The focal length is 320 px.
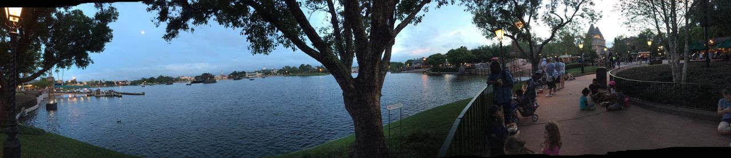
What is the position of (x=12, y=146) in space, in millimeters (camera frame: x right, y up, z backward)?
(-8908, -1692, -8070)

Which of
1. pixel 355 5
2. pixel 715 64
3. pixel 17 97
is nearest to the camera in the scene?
pixel 355 5

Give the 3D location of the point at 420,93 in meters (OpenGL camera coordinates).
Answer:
(6.68, -1.71, -39.22)

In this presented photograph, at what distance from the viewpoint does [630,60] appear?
173ft

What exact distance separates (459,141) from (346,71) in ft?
17.0

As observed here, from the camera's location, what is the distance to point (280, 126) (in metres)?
23.3

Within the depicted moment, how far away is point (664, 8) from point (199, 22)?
59.7ft

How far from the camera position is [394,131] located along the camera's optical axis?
46.5 feet

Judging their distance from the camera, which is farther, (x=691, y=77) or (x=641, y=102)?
(x=691, y=77)

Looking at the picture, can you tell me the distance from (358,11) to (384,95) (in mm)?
33326

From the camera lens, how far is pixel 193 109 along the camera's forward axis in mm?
42062

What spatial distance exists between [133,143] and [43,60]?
677 centimetres

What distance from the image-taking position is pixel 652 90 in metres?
10.3

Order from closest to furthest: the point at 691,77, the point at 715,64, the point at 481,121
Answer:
the point at 481,121 → the point at 691,77 → the point at 715,64

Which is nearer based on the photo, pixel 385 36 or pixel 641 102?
pixel 385 36

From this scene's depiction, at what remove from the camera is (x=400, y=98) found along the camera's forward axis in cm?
3538

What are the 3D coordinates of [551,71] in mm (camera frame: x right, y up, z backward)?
(8126, 311, -13945)

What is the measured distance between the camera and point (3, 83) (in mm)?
16047

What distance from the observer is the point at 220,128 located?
24719 mm

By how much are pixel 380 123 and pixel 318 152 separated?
4.31 m

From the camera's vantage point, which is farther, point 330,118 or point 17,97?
point 17,97

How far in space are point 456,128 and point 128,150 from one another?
72.0ft

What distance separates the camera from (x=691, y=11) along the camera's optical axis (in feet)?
45.4
